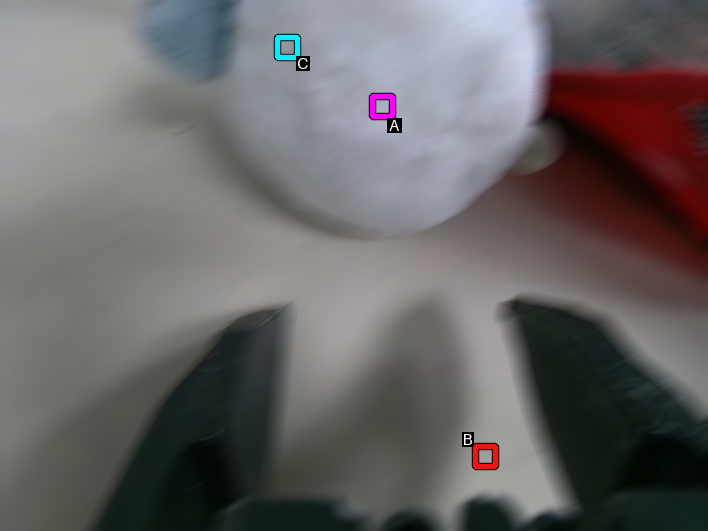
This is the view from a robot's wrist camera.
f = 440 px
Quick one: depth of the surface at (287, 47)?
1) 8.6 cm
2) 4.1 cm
1)
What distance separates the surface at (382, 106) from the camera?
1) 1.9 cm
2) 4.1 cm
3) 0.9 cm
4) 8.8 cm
4)
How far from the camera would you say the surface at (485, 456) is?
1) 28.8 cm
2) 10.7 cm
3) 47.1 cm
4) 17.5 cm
2)
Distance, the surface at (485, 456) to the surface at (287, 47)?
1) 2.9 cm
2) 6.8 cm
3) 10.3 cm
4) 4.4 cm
3)
